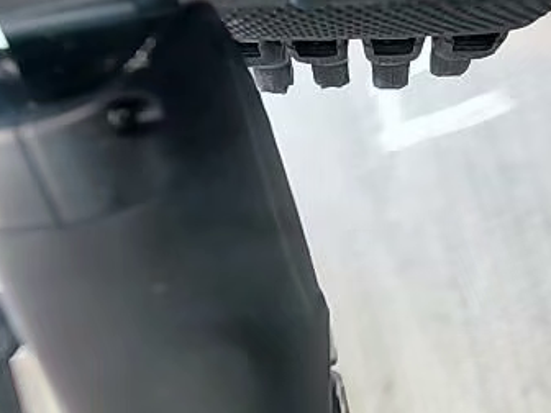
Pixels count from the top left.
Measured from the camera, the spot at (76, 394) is 6.0 centimetres away.
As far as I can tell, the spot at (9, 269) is 5.6 centimetres from the camera.
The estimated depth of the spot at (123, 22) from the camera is 5.5 centimetres.
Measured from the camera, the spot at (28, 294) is 5.7 centimetres away.
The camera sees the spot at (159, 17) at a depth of 5.5 centimetres.
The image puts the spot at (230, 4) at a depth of 6.7 centimetres.
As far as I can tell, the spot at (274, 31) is 8.2 centimetres from the camera.
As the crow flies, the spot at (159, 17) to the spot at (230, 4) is 1.4 centimetres.
